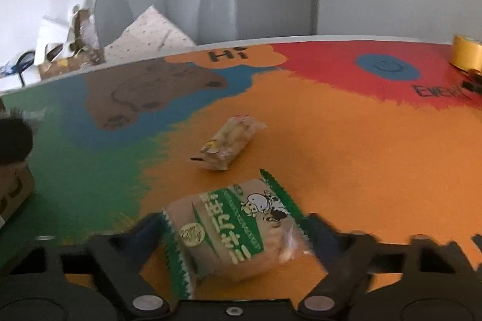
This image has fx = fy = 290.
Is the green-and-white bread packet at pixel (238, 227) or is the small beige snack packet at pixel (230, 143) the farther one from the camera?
the small beige snack packet
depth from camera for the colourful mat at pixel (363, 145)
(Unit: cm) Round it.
about 22 cm
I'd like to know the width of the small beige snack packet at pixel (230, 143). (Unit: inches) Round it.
about 1 in
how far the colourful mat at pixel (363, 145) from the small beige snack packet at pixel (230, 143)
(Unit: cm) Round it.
about 11 cm
